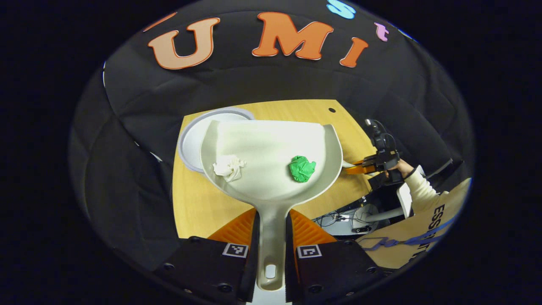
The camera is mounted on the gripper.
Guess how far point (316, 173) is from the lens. 16.5 cm.
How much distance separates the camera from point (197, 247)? 5.5 cm.
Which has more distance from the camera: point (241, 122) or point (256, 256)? Point (241, 122).
